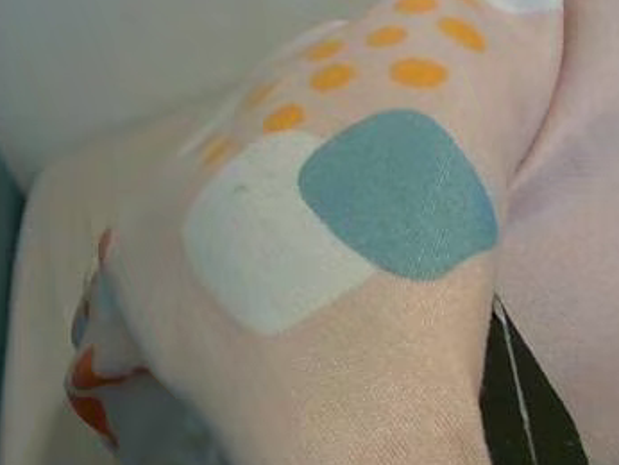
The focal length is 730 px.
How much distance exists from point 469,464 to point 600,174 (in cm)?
6.2

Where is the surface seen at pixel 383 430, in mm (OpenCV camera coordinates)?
(6, 17, 63)

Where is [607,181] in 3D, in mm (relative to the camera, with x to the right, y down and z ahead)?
(46, -8, 109)

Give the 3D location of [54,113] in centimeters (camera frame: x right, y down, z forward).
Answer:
(-32.4, -15.3, 94.3)

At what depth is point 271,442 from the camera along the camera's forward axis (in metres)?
0.064

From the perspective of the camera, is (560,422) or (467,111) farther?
(467,111)

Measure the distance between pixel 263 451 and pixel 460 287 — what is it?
2.4 cm

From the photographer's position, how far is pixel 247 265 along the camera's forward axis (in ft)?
0.244

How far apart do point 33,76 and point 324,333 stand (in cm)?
93.1

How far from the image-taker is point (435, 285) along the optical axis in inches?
2.76

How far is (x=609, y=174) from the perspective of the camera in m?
0.109

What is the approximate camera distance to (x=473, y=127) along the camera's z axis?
88 mm

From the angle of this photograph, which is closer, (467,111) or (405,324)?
(405,324)

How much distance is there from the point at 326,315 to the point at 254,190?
1.9 cm

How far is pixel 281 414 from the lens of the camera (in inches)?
2.56

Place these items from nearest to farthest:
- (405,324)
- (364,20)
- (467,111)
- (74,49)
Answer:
(405,324) < (467,111) < (364,20) < (74,49)

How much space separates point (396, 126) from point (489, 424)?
0.035 metres

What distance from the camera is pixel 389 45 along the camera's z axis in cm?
10.3

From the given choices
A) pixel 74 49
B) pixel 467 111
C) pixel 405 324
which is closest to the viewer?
pixel 405 324

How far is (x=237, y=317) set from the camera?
72 millimetres

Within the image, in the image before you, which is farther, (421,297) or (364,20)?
(364,20)

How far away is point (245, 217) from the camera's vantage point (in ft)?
0.257
